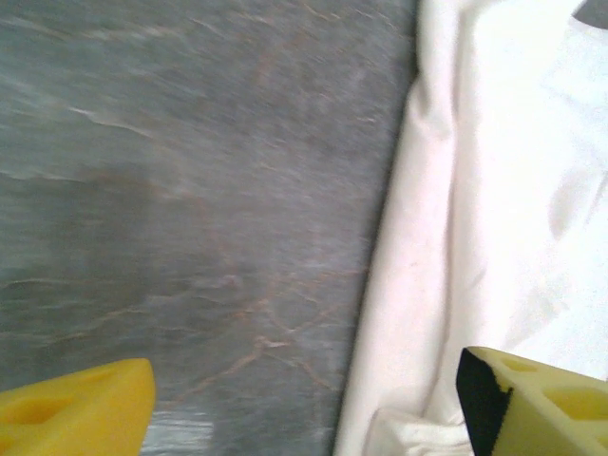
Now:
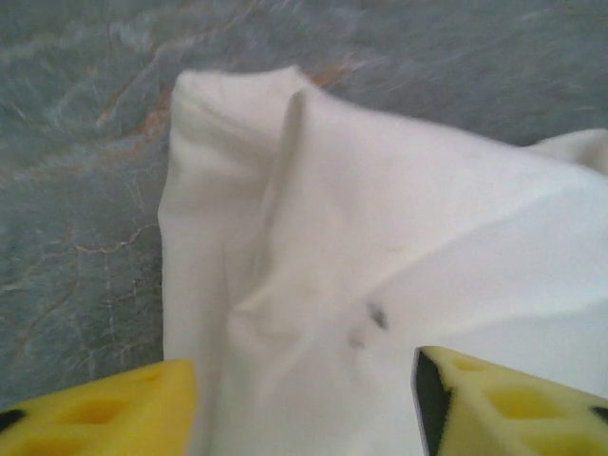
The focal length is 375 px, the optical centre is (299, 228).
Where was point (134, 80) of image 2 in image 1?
out of view
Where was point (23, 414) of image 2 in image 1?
on the gripper
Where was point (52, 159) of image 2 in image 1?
out of view
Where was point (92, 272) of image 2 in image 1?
[314, 29]
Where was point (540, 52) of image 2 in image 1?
out of view
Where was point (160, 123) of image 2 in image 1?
out of view
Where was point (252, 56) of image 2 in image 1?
out of view
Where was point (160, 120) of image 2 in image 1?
out of view
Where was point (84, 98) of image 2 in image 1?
out of view
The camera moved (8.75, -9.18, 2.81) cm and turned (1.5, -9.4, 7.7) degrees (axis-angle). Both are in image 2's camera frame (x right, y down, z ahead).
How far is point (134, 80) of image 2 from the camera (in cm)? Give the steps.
In image 1: out of view, so can't triangulate
Depth by eye ≈ 12.6 cm
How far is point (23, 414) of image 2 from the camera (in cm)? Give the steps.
In image 1: it moves with the camera, so can't triangulate
Depth by eye ≈ 6.5 cm
